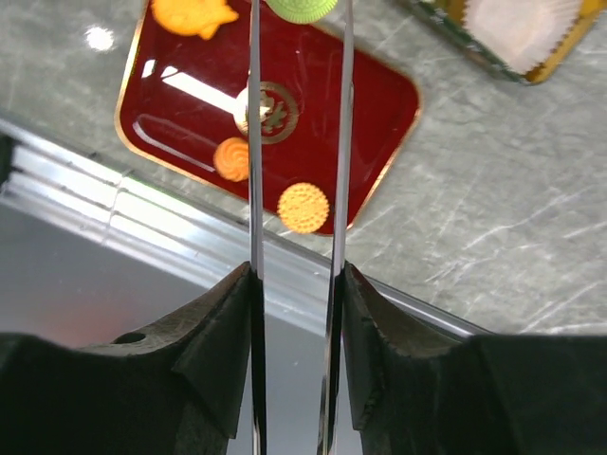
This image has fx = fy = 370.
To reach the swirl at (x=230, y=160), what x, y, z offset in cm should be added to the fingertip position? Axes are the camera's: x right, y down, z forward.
(-6.9, -7.9, 19.9)

